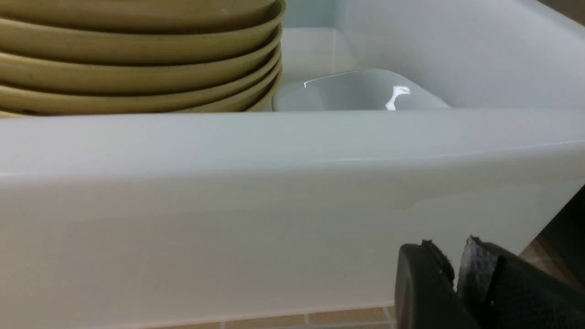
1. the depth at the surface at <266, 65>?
9.7 in
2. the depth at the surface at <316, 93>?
12.7 in
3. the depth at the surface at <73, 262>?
6.7 in
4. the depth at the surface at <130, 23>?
7.0 in
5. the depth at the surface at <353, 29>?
21.4 in
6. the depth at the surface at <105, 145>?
5.5 in
